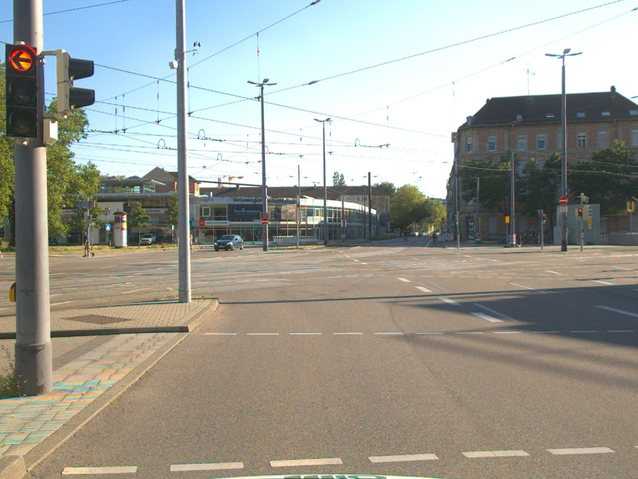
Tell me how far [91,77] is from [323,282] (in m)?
14.2

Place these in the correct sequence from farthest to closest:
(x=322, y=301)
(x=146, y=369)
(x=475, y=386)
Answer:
(x=322, y=301) > (x=146, y=369) > (x=475, y=386)

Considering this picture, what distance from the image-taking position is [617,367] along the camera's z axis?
7.98 meters

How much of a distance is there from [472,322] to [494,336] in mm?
1545

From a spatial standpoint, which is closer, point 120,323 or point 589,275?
point 120,323

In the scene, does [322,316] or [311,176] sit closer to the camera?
[322,316]

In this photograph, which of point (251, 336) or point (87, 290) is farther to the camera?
point (87, 290)

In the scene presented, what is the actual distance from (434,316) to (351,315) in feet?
5.54

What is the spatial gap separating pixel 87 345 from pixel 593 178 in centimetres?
7867

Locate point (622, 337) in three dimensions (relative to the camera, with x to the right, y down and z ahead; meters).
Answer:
(4.87, 1.50, 10.49)

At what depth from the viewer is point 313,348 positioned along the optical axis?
9.02 meters

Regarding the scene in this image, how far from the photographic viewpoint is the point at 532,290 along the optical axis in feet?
61.1

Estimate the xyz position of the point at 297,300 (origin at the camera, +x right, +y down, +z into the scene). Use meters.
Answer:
(-0.53, 1.40, 15.44)

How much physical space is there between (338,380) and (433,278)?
15.6 meters

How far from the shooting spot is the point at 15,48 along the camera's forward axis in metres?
5.68

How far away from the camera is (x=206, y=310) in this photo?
1216cm

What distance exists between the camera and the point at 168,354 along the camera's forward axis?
831 cm

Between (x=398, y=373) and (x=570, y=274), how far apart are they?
1925 cm

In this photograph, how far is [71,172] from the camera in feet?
238

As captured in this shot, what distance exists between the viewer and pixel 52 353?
6172 mm

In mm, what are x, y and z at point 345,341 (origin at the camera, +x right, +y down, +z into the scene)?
(393, 1462, 9672)

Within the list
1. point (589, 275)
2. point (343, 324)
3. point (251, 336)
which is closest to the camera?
point (251, 336)

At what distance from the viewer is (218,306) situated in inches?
537
